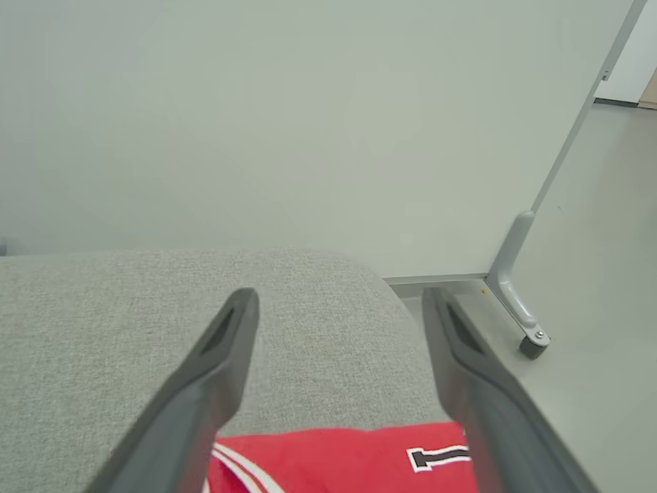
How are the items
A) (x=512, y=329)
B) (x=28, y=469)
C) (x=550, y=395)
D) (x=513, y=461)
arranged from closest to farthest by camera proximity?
1. (x=513, y=461)
2. (x=28, y=469)
3. (x=550, y=395)
4. (x=512, y=329)

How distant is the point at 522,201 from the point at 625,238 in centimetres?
85.0

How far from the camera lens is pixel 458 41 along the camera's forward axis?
24.24 inches

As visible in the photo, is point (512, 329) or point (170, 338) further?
point (512, 329)

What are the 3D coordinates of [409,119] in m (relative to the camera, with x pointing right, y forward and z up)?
(0.128, 0.670, 0.202)

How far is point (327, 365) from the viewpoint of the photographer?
0.948ft

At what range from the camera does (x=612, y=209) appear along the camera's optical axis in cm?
159.2

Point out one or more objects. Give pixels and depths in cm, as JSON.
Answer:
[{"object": "red garment", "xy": [358, 485], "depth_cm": 18.9}]

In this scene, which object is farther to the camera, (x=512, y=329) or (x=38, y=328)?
(x=512, y=329)

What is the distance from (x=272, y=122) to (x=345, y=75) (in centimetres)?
12.4

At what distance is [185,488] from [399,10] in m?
0.632

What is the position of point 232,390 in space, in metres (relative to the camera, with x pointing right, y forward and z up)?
(-0.019, 0.082, -0.029)

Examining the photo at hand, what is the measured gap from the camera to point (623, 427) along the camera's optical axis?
0.796 meters

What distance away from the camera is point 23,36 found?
18.69 inches

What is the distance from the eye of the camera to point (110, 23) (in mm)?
491

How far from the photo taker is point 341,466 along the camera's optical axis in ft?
0.639

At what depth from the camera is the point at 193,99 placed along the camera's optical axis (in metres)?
0.567

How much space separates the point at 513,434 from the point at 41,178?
67.8 cm
